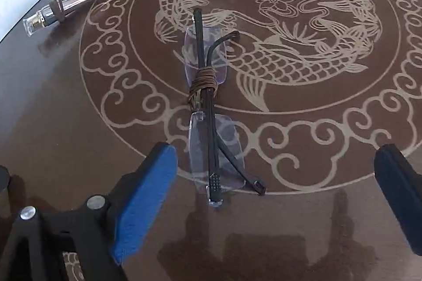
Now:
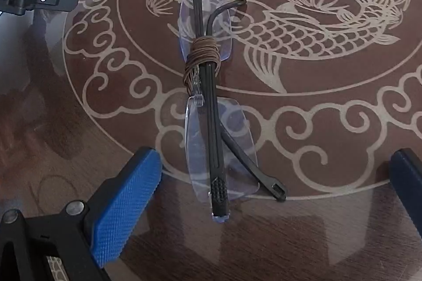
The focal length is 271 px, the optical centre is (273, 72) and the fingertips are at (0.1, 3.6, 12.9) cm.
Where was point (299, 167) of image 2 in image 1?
[277, 170]
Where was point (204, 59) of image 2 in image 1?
[205, 85]
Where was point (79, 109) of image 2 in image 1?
[98, 120]
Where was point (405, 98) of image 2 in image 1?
[367, 118]
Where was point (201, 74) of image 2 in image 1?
[202, 96]
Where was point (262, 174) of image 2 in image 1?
[248, 174]
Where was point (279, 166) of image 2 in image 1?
[261, 169]
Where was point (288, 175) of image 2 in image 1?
[267, 175]
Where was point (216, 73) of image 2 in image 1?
[214, 95]
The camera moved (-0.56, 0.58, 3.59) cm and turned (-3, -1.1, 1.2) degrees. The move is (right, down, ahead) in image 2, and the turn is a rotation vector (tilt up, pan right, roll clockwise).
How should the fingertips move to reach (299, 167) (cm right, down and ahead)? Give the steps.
Match in image 1: (277, 170)
Lens distortion: too large to triangulate
Estimated depth ≈ 11.5 cm
Right of the camera ≈ 1.2 cm
Down from the camera ≈ 4.3 cm
From the fingertips = (right, down, depth) − fingertips = (1.2, 4.3, 11.5) − (0.1, 3.6, 12.9) = (1.1, 0.7, -1.4) cm
Between the fingers? yes
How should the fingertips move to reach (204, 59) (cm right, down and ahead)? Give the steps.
Match in image 1: (205, 85)
Lens distortion: small
Corrected for the turn = (205, 85) rotated by (3, 1.1, -1.2) degrees = (211, 72)
Disparity in y = 72 − 59 = 13 px
Pixels from centre = 72 − 72 = 0 px
Depth = (focal length × move down − pixels from centre × move ahead) / disparity = (271 × 0.58 − 0 × 3.59) / 13 = (157.18 − 0) / 13 = 157.18 / 13 = 12.1 cm
Right of the camera = (x − centre x) × depth / focal length = (204 − 273) × 12.1 / 271 = -3.1 cm
Down from the camera = (y − centre y) × depth / focal length = (59 − 72) × 12.1 / 271 = -0.6 cm
From the fingertips = (right, down, depth) − fingertips = (-3.1, -0.6, 12.1) − (0.1, 3.6, 12.9) = (-3.2, -4.2, -0.8) cm
Between the fingers? no
